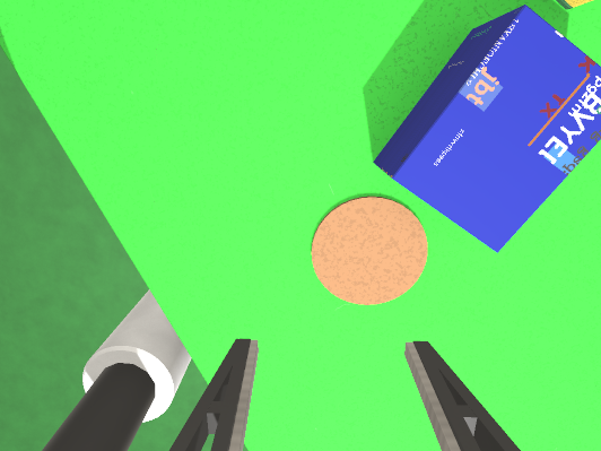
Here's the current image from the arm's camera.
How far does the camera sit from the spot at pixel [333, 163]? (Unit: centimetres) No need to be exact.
31 centimetres.
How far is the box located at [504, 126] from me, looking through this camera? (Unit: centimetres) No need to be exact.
23 centimetres.
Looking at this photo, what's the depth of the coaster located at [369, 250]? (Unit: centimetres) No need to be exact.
33 centimetres.
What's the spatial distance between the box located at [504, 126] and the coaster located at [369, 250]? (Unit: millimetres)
147 millimetres.
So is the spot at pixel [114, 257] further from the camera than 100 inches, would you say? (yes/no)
No.
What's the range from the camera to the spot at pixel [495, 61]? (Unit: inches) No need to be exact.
9 inches.
